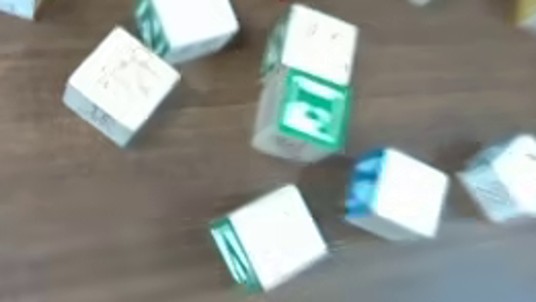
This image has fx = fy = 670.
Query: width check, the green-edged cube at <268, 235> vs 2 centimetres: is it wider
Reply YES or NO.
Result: YES
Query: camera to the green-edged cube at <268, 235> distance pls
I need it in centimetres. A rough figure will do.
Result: 26 centimetres
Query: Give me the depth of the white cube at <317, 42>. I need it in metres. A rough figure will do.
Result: 0.29 metres
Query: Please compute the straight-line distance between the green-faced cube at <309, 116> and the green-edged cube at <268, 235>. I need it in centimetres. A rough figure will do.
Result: 5 centimetres
